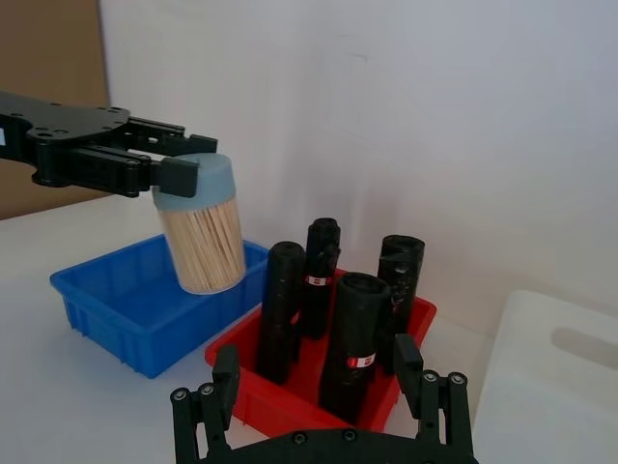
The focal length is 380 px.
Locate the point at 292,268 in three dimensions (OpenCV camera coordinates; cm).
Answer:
(-1.5, 3.4, 35.9)

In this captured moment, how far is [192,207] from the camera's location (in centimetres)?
21.3

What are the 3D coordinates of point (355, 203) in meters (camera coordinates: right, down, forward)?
(0.076, -0.046, 0.600)

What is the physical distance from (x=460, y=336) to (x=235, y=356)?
0.46 meters

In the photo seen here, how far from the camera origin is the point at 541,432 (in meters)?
0.39

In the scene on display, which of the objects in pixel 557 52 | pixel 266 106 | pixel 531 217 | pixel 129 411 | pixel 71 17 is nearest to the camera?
pixel 129 411

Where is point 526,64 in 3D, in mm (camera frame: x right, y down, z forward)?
(250, -192, 430)

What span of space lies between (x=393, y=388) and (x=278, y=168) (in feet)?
1.38

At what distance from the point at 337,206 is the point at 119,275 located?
1.109 feet

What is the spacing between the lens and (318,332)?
49.4 centimetres

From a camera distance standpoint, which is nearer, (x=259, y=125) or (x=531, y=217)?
(x=531, y=217)

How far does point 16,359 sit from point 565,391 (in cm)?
62.2

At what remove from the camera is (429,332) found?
54.0 cm

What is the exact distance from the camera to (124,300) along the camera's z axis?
52.9cm

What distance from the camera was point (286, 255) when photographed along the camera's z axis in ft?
1.18

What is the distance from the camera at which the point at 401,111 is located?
0.52 m

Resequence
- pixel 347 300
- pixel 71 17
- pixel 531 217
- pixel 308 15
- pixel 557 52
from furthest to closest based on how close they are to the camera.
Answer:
pixel 71 17, pixel 308 15, pixel 531 217, pixel 557 52, pixel 347 300

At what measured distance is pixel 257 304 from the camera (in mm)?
555

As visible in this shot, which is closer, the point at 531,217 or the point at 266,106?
the point at 531,217

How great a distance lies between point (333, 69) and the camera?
1.816 ft

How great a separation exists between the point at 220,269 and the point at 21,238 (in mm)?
590

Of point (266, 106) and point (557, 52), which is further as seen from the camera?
point (266, 106)

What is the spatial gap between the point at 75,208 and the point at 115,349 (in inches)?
18.20
